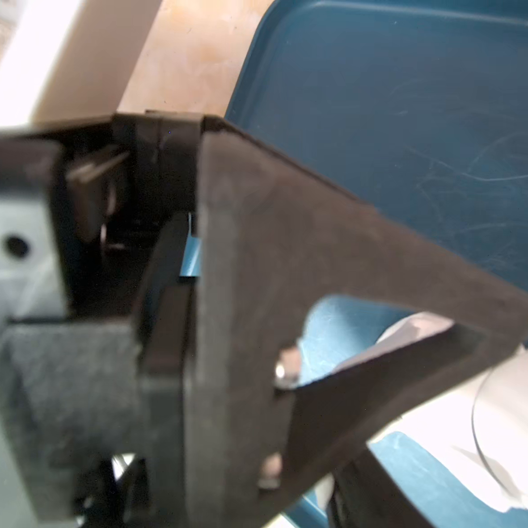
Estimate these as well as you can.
Input: How close are the fingertips to the blue tray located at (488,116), distance-wise (inches)? Use a full sentence.
Output: The distance separating the blue tray from the fingertips is 6.5 inches.
